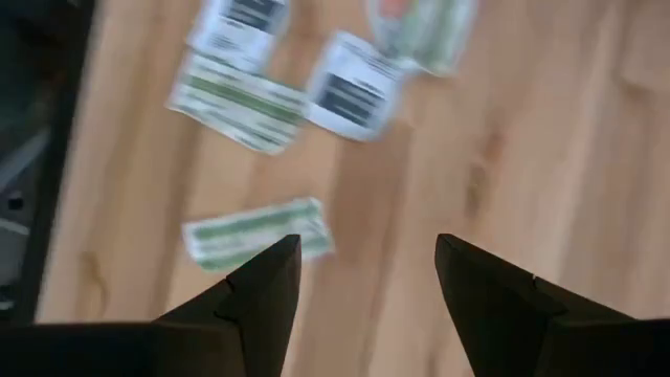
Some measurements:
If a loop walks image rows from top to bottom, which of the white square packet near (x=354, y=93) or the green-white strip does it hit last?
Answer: The green-white strip.
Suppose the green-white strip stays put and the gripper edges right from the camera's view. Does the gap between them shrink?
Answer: No.
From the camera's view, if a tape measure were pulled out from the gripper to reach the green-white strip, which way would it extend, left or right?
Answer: Left.
